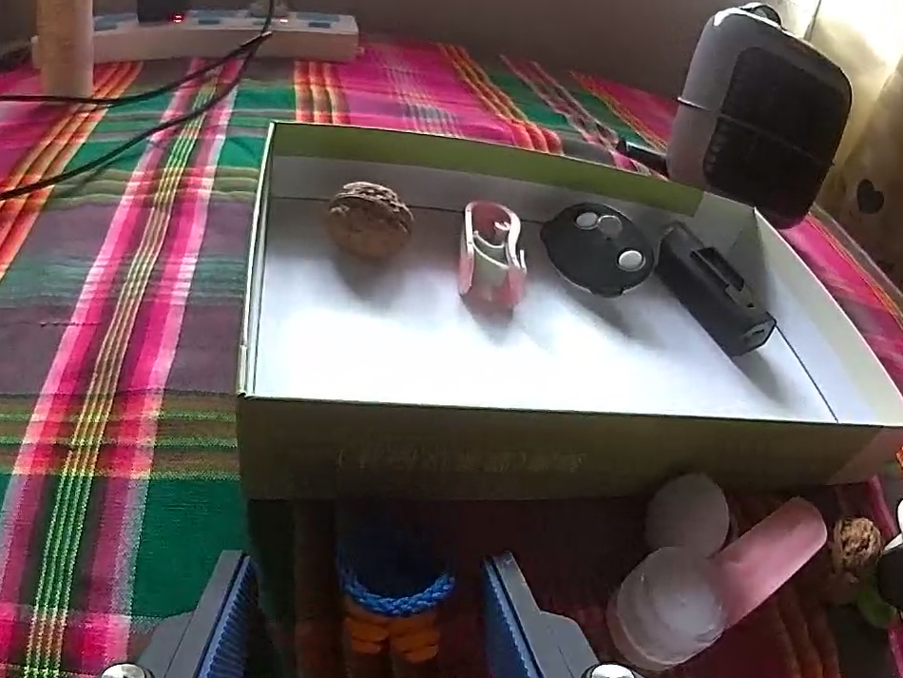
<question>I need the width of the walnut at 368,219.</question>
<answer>approximately 3.0 cm</answer>
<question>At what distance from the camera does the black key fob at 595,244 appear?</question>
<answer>approximately 21.0 cm</answer>
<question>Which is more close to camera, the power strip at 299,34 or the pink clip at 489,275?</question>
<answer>the pink clip</answer>
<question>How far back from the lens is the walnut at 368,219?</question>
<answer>approximately 19.1 cm</answer>
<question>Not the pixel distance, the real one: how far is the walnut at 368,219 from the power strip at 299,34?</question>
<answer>approximately 27.6 cm</answer>
